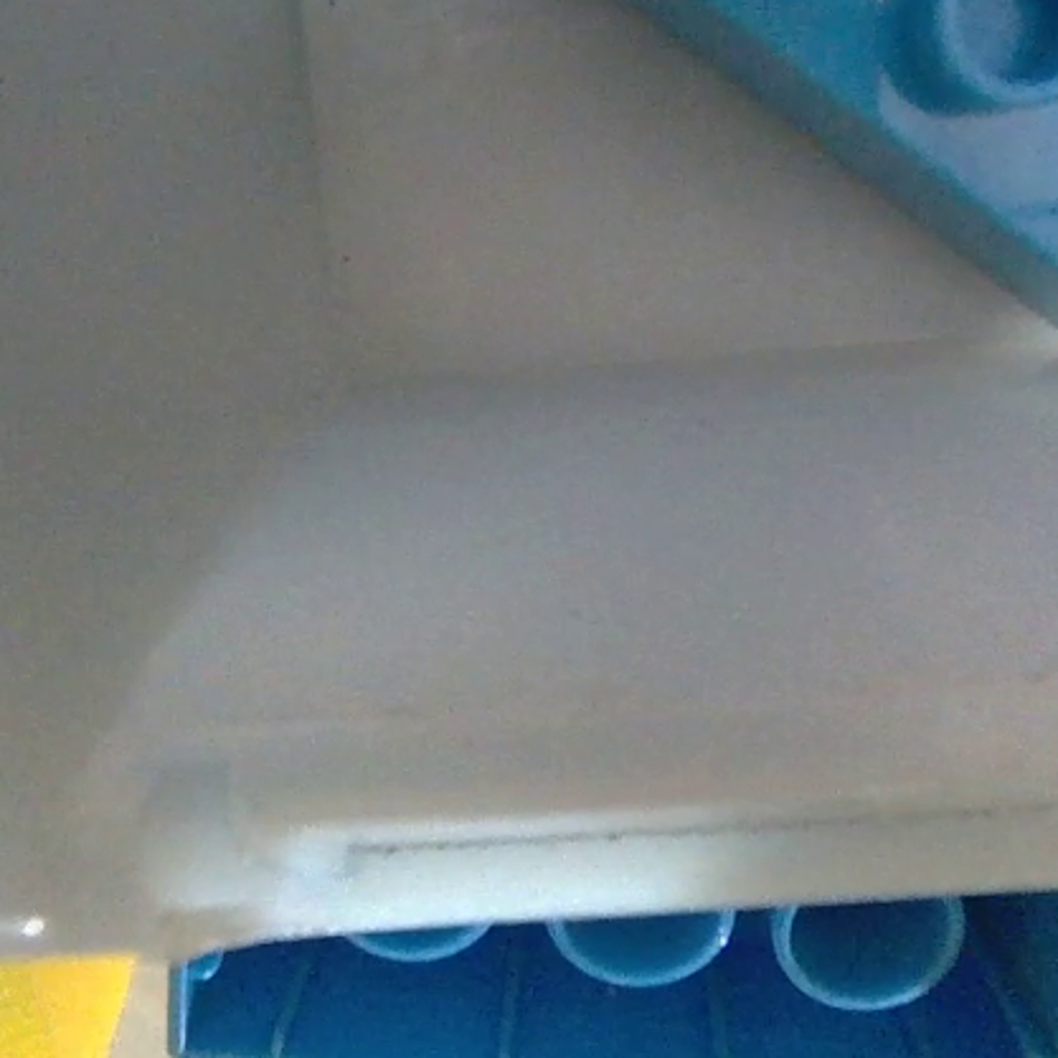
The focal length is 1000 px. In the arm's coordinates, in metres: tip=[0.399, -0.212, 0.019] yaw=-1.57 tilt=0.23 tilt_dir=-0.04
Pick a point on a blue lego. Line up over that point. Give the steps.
Blue lego: at (640, 978)
Going straight down, the gripper lands at: (582, 829)
Gap right in the picture ≈ 0.003 m
Gap up in the picture ≈ 0.007 m, ignoring height (the point only appears below the landing spot because of the viewpoint)
Picture right, in the arm's axes = (cos(yaw), sin(yaw)) = (cos(-1.57), sin(-1.57)) = (0.001, -1.000)
Picture up, in the arm's axes = (-sin(yaw), cos(yaw)) = (1.000, 0.001)
Move = gap right · picture right + gap up · picture up = 0.003 · (0.001, -1.000) + 0.007 · (1.000, 0.001) = (0.007, -0.003) m
New position = tip + move = (0.399, -0.212) + (0.007, -0.003) = (0.406, -0.215) m
Distance to move = √(0.007² + (-0.003)²) = 0.008 m
Already lined up (within 0.02 m)? 0.008 < 0.02, so yes
